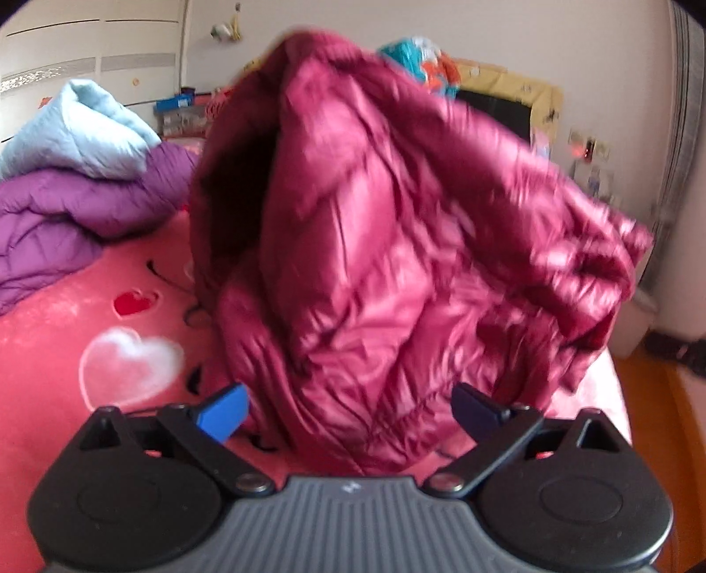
Operator: Pixel x=375, y=176 and pixel x=502, y=456: which is further from the camera?
(a) pixel x=375, y=176
(b) pixel x=502, y=456
Robot: (a) pixel x=375, y=176
Operator: How far away from the viewer does pixel x=346, y=125 sit?
(a) 364 millimetres
(b) 778 millimetres
(c) 1661 millimetres
(d) 171 millimetres
Robot: (d) 171 millimetres
Operator: Which one is closer up, pixel x=349, y=154 or pixel x=570, y=124?
(a) pixel x=570, y=124
(b) pixel x=349, y=154
Robot: (b) pixel x=349, y=154
Operator: How far is pixel x=375, y=176 located from pixel x=570, y=124?
(a) 1711 millimetres
(b) 604 millimetres
(c) 1016 millimetres
Robot: (a) 1711 millimetres
Operator: what depth is pixel x=382, y=45 at
(a) 1349 millimetres
(b) 3279 millimetres
(c) 2104 millimetres
Robot: (a) 1349 millimetres
Operator: What depth does the camera see pixel x=335, y=103 at?
(a) 90 millimetres
(b) 168 millimetres
Robot: (b) 168 millimetres
